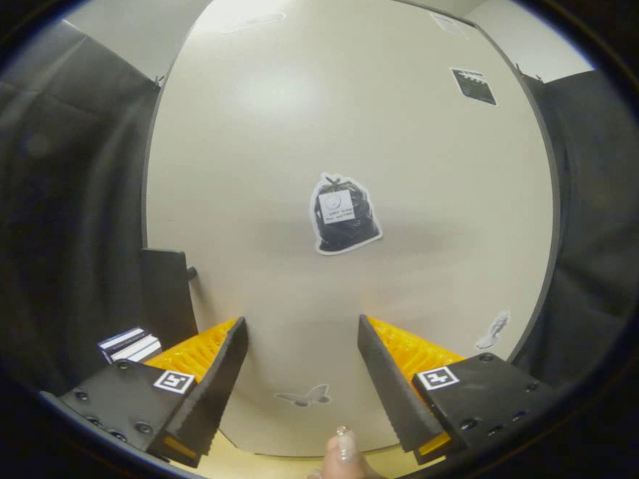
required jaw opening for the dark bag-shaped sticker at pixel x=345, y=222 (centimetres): 4.3
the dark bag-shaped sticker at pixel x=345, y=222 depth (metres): 0.160
